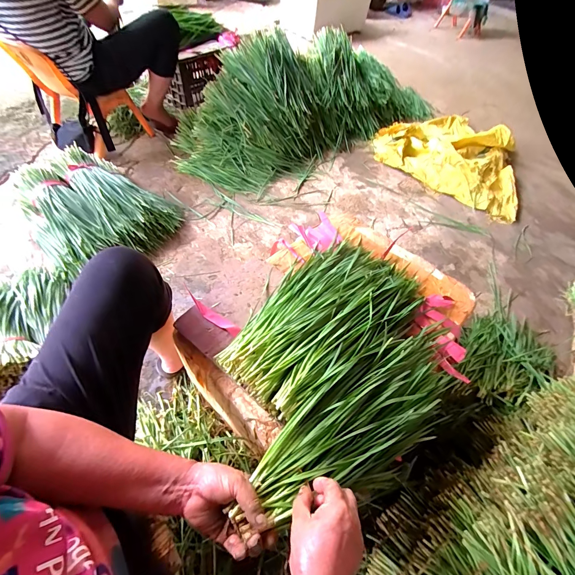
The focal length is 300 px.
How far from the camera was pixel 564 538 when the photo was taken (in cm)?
42.2

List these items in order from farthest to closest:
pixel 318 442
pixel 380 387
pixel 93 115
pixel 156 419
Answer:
pixel 93 115 → pixel 156 419 → pixel 380 387 → pixel 318 442

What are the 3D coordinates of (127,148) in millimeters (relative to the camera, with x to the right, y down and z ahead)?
(-729, -632, 1357)

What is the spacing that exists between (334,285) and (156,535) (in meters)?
0.498

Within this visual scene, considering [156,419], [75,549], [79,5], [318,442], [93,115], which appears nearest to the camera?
[75,549]

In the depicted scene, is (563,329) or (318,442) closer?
(318,442)

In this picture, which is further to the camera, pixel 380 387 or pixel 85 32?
pixel 85 32

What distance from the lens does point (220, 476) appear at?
352 millimetres

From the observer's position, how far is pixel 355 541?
29.7 centimetres

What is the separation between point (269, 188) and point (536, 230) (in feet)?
4.009

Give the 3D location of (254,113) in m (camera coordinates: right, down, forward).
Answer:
(-0.141, -0.752, 1.286)

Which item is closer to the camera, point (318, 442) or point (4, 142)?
point (318, 442)

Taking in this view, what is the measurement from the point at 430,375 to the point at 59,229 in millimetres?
1127

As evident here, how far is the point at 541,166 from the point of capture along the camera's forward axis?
1.660 meters

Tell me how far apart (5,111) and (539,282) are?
2322mm

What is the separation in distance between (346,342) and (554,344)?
912 mm

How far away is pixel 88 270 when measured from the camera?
0.454m

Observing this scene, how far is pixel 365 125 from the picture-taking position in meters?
1.637

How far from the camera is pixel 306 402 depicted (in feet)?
1.445

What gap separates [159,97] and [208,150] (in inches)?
13.11

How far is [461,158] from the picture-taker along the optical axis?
1460 mm

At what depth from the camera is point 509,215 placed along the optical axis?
135.5 cm

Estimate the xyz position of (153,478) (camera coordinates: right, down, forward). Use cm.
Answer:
(-15.1, 21.5, 33.6)
